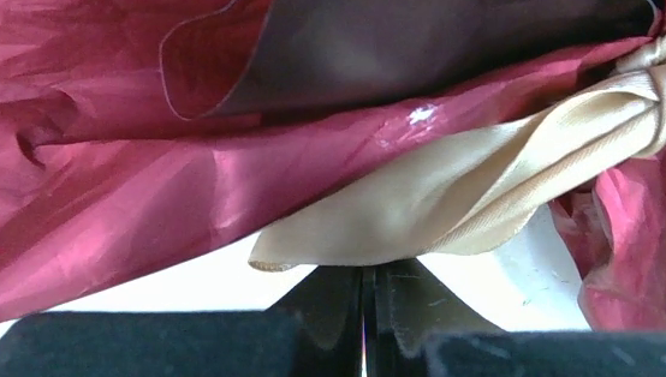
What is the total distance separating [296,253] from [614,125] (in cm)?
6.3

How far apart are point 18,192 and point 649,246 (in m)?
0.153

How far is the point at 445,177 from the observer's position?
0.090 metres

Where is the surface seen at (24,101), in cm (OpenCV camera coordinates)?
(-7.9, -2.3, 13.8)

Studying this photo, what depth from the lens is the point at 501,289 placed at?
0.541 ft

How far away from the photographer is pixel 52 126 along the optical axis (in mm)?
138

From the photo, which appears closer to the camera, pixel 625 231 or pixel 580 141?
pixel 580 141

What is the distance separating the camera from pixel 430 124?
0.086 m

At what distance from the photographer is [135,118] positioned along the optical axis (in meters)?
0.137

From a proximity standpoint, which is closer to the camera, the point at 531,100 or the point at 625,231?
the point at 531,100

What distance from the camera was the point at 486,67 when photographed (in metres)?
0.089

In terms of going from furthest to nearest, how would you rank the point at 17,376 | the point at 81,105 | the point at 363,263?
the point at 81,105 > the point at 363,263 > the point at 17,376

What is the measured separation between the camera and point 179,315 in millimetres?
36

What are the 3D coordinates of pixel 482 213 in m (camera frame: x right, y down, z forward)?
(0.027, 0.004, 0.091)

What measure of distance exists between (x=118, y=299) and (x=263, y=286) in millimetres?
41

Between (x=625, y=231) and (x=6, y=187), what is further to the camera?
(x=6, y=187)

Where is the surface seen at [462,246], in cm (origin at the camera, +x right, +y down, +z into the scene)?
(2.5, 1.1, 9.8)

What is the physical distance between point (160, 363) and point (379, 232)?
6.5cm

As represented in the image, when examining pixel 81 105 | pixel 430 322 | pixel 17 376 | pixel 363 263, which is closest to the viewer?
pixel 17 376

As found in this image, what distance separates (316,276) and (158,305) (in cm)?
7.5

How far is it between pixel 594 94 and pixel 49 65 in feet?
0.425

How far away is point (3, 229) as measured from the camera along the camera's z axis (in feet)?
0.454

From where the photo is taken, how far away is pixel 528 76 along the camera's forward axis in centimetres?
8.4
